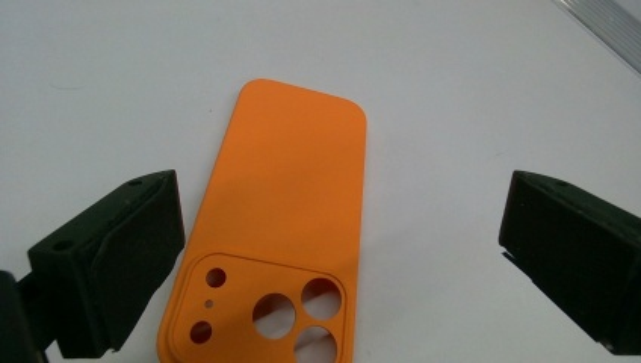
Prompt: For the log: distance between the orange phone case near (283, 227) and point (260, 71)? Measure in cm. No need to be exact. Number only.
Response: 11

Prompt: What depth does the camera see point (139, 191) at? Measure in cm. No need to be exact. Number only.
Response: 8

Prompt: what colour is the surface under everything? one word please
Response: white

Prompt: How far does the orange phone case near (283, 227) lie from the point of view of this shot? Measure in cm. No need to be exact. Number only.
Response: 15

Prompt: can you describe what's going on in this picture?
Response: an orange phone case with round camera cutouts is lying on a plain pale surface. two black gripper jaws come in from the left and right sides, with nothing held between them. there's also a bit of something clear or greyish with ridges in the top right corner.

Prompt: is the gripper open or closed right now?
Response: open, jaws wide apart

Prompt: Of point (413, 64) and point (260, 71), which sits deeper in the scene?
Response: point (413, 64)

